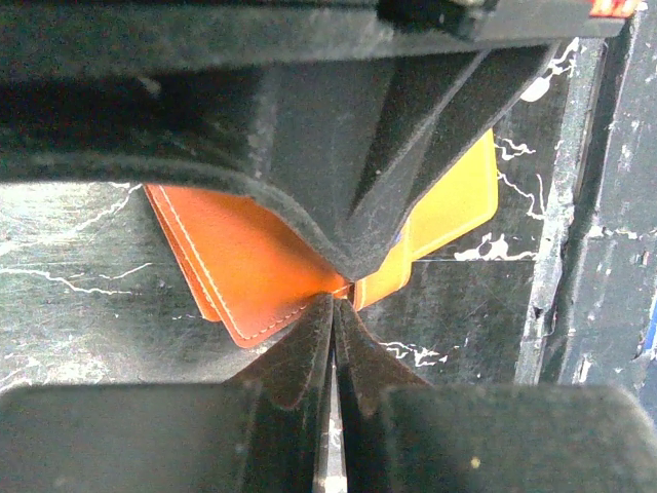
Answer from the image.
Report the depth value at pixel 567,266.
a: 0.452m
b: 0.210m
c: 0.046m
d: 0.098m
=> b
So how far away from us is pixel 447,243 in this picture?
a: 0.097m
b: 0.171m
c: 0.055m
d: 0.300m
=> b
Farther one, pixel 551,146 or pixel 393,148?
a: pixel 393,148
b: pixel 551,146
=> b
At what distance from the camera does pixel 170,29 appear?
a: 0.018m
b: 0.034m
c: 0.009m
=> b
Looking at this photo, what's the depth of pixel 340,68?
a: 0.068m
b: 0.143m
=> a
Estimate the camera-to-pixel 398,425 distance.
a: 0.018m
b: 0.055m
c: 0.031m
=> c
